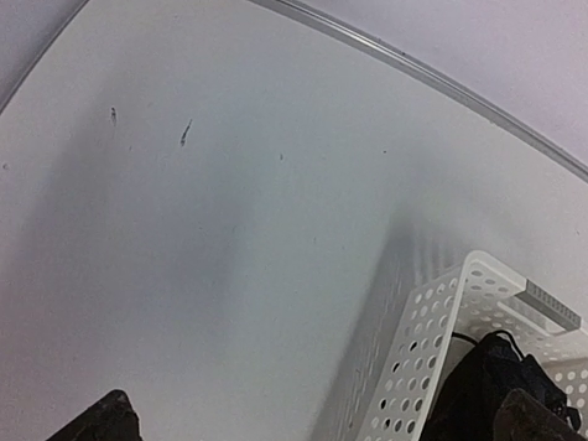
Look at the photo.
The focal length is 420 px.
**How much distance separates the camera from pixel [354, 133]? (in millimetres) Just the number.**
389

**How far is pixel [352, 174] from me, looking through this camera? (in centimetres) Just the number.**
37.1

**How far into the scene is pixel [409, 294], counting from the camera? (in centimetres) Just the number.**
34.6

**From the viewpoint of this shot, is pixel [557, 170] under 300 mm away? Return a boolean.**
false

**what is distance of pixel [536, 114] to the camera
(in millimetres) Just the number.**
509

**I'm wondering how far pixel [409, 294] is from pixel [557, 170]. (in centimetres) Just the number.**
32.5

